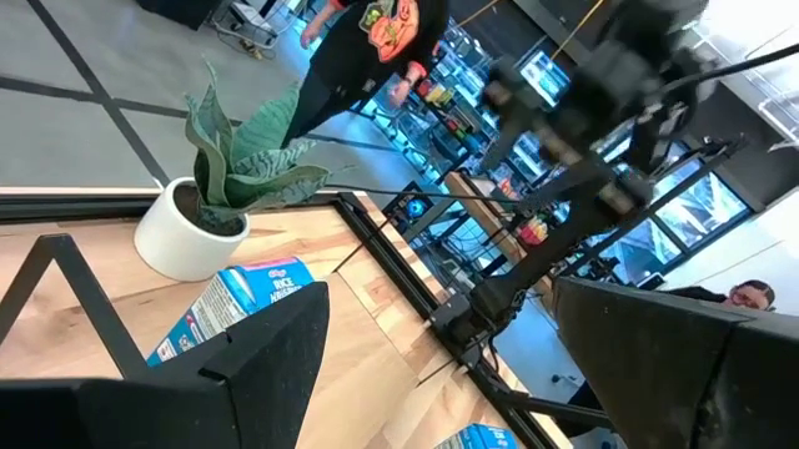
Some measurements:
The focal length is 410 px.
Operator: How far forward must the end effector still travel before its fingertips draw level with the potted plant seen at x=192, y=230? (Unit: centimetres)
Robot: 29
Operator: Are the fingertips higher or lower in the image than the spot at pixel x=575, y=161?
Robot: lower
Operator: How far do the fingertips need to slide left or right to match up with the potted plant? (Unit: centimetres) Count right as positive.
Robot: -23
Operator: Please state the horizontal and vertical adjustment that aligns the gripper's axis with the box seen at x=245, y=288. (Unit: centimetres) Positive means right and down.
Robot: -11, 7
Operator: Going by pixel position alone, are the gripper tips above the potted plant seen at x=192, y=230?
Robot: no
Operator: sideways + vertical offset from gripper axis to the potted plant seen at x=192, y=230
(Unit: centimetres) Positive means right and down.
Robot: -23, 9
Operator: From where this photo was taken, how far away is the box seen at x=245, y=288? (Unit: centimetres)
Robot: 26
